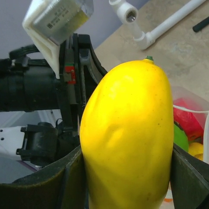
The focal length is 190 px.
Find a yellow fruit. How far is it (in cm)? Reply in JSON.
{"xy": [128, 131], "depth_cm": 10.1}
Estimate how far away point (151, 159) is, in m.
0.10
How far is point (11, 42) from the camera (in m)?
0.53
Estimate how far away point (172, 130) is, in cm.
11.6
